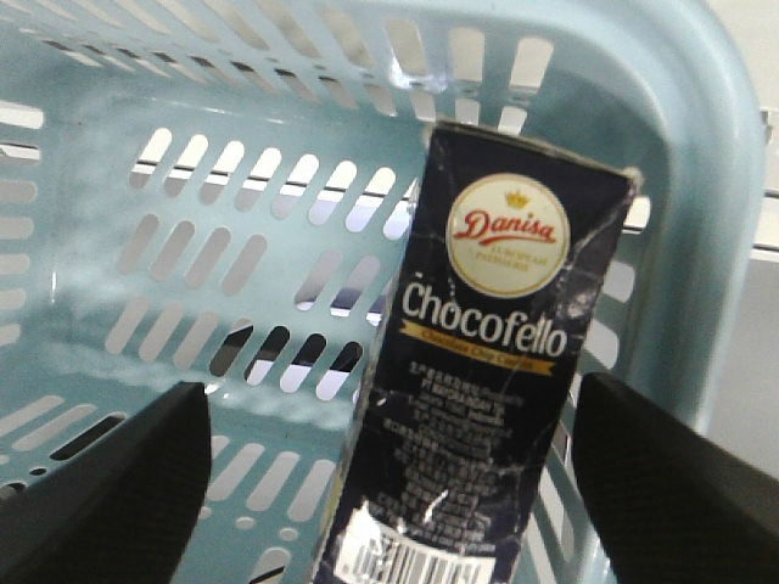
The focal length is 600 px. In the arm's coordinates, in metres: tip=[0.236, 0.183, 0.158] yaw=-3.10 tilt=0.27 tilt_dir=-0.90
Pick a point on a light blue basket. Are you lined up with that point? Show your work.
Light blue basket: at (139, 258)
Spot straight below the gripper: (390, 422)
Gap right in the image ~ -0.150 m
Gap up in the image ~ 0.006 m
Image right, in the arm's axes = (cos(yaw), sin(yaw)) = (cos(-3.10), sin(-3.10)) = (-0.999, -0.042)
Image up, in the arm's axes = (-sin(yaw), cos(yaw)) = (0.042, -0.999)
Move = gap right * image right + gap up * image up = -0.150 * (-0.999, -0.042) + 0.006 * (0.042, -0.999) = (0.150, 0.000) m
Target = tip + move = (0.236, 0.183) + (0.150, 0.000) = (0.386, 0.183) m
Distance to move = sqrt(0.150**2 + 0.000**2) = 0.150 m
Lined up (within 0.02 m)? 0.150 >= 0.02, so no
